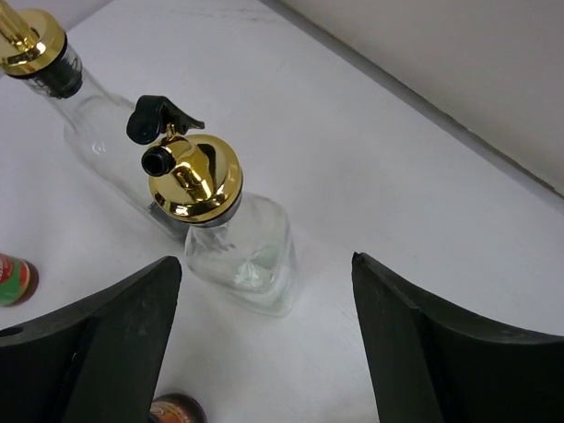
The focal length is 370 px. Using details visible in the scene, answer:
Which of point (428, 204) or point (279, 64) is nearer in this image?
point (428, 204)

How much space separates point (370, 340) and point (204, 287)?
284 mm

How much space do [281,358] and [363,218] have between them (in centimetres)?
16.7

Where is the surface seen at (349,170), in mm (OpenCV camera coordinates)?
(77, -46, 417)

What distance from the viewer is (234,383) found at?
346 millimetres

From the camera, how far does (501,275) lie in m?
0.364

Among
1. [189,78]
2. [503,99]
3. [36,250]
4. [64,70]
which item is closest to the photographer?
[64,70]

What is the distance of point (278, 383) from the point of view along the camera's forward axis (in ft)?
1.127

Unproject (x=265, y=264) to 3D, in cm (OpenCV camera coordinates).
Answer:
(-0.9, 3.1, 21.1)

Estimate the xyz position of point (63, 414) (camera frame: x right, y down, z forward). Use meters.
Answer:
(-0.042, 0.039, 0.069)

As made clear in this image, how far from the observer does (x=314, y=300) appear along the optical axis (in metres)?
0.369

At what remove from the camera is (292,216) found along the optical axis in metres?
0.403

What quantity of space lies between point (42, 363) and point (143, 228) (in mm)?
367

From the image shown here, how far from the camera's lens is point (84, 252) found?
40.7 cm

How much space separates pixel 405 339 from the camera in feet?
0.295

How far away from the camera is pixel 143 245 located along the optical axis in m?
0.404

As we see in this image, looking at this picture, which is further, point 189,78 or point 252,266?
point 189,78

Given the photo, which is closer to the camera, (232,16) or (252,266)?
(252,266)

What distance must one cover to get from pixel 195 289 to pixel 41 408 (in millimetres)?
325

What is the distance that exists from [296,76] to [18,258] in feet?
1.286

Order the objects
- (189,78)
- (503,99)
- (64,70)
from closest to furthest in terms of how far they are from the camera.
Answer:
1. (64,70)
2. (503,99)
3. (189,78)

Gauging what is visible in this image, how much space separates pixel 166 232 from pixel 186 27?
30.8 centimetres

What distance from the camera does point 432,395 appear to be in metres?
0.074
